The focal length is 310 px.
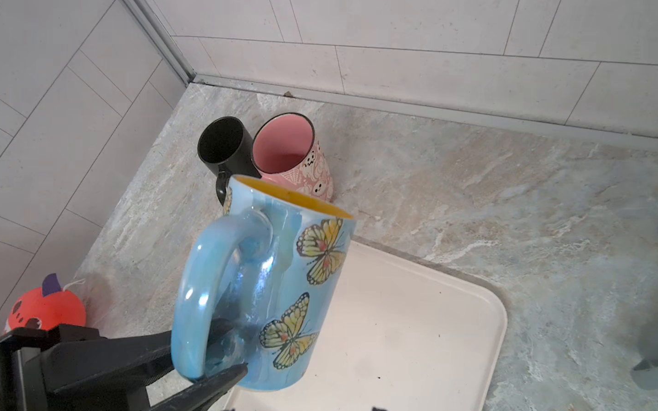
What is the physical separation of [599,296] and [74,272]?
874 mm

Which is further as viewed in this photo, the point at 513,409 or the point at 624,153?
the point at 624,153

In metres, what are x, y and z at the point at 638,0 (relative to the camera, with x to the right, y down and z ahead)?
(0.287, -0.175, 0.350)

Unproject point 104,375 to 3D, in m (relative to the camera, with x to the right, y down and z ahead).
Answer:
(-0.099, 0.070, 0.119)

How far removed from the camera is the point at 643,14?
14.05 inches

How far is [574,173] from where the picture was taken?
41.9 cm

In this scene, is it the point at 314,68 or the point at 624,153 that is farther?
the point at 314,68

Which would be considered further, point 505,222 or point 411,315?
point 505,222

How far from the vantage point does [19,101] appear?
49.9 centimetres

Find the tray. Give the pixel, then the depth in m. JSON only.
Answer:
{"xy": [425, 337], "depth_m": 0.362}

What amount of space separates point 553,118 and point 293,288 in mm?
478

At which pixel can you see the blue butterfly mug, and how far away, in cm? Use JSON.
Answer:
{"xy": [291, 289], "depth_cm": 15.7}

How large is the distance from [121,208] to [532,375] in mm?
709

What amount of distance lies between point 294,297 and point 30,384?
4.75 inches

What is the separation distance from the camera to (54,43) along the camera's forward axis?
0.531 meters

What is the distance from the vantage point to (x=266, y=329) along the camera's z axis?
0.505 feet

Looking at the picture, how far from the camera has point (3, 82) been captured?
478 millimetres

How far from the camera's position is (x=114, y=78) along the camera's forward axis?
0.623 m

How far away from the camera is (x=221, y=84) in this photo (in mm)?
703
